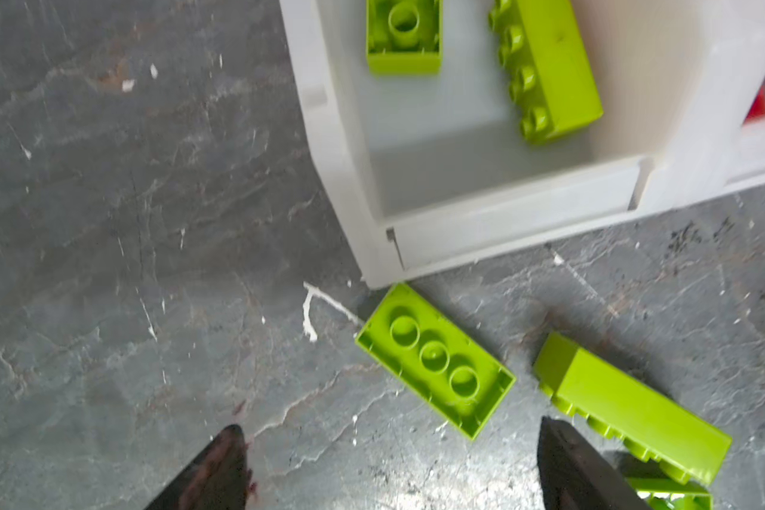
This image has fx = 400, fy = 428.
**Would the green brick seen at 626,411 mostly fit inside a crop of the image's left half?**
No

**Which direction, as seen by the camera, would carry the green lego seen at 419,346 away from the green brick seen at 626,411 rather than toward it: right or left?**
Left

